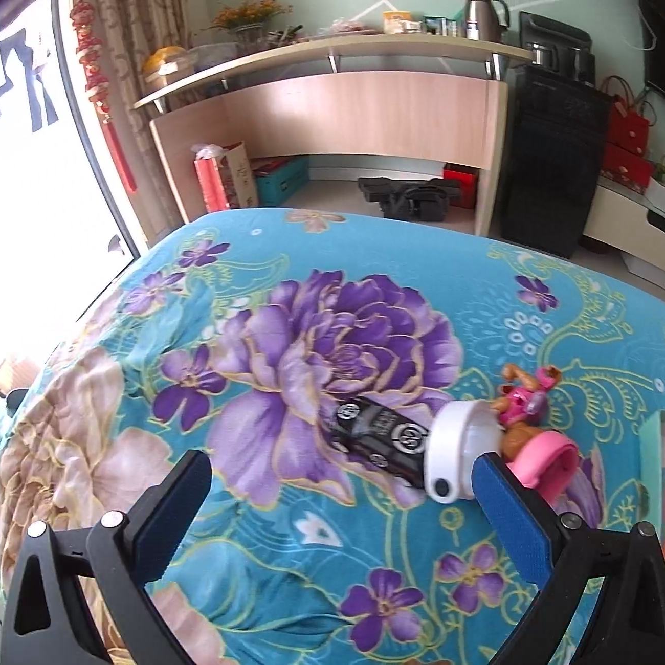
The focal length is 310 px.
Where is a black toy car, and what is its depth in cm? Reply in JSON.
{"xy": [375, 440], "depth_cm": 16.7}
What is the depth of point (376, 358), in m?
0.228
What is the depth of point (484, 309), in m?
0.244
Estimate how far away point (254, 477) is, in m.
0.180
